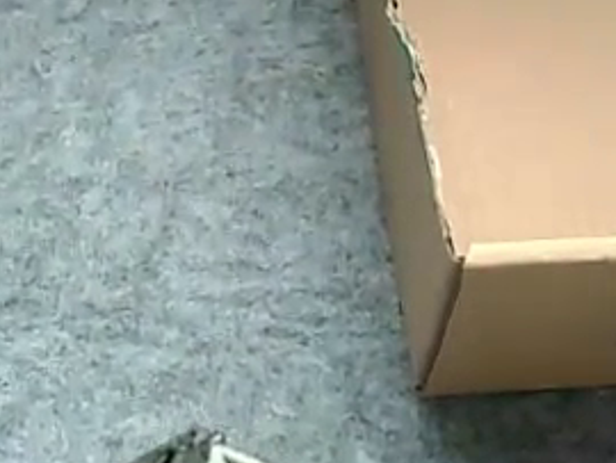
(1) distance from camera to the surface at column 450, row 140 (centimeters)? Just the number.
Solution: 23.4
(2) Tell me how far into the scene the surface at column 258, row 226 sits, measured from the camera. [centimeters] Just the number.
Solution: 22.3
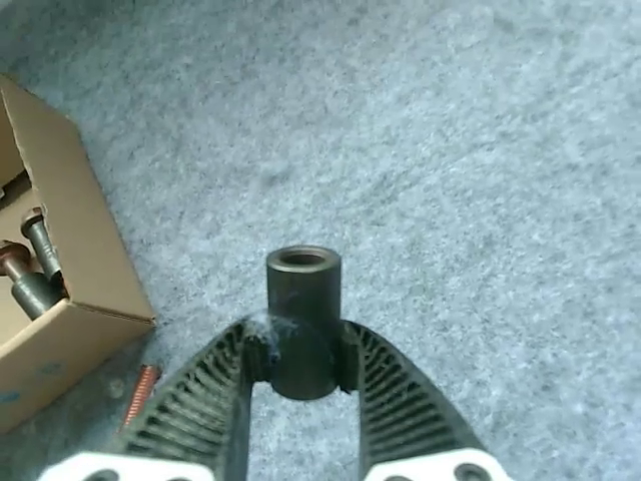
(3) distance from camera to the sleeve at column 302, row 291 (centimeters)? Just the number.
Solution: 9.9
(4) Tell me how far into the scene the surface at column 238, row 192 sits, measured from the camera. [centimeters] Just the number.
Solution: 22.2
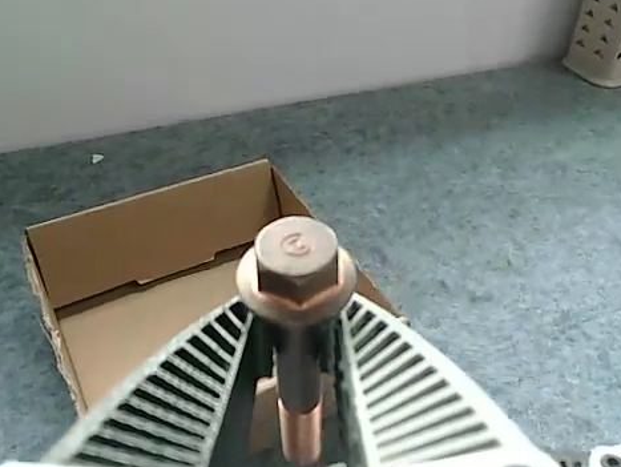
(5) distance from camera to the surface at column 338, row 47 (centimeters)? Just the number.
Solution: 53.8
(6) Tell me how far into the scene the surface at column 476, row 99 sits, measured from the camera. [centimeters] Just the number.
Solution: 58.0
